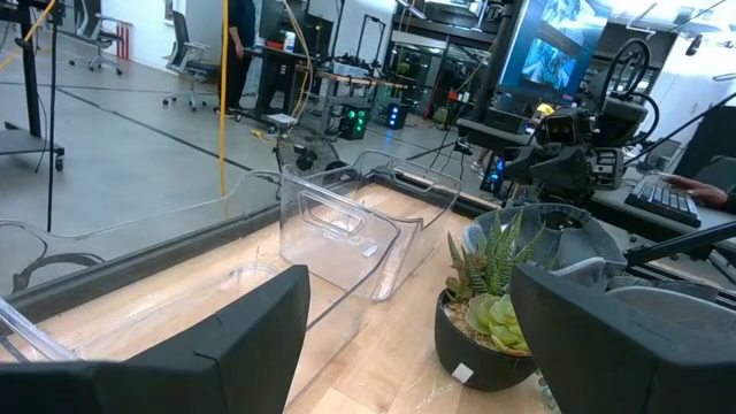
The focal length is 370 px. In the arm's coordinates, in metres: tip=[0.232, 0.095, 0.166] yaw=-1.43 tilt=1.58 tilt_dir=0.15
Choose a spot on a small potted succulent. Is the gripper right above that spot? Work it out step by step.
Small potted succulent: at (484, 355)
Spot straight below the gripper: below the picture
Error right in the picture ≈ 0.112 m
Error up in the picture ≈ 0.141 m
Picture right, in the arm's axes = (cos(yaw), sin(yaw)) = (cos(-1.43), sin(-1.43)) = (0.140, -0.990)
Picture up, in the arm's axes = (-sin(yaw), cos(yaw)) = (0.990, 0.140)
Move = error right × picture right + error up × picture up = 0.112 × (0.140, -0.990) + 0.141 × (0.990, 0.140) = (0.155, -0.091) m
Target = tip + move = (0.232, 0.095) + (0.155, -0.091) = (0.387, 0.004) m
Distance to move = √(0.155² + (-0.091)²) = 0.180 m
Lined up (within 0.02 m)? 0.180 ≥ 0.02, so no
